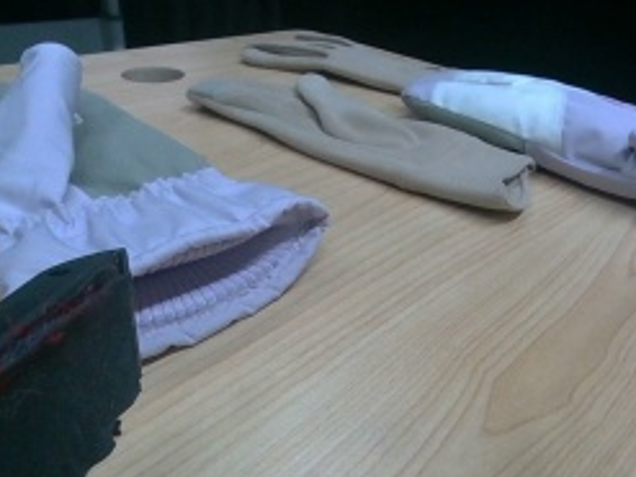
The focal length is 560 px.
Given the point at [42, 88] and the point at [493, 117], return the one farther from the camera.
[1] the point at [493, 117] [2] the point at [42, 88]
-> 1
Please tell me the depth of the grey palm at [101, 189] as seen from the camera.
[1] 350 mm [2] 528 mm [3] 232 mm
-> 3
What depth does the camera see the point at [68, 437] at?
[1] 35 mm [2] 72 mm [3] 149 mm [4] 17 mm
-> 2
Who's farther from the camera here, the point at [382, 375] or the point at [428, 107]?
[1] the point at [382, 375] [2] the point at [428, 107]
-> 2
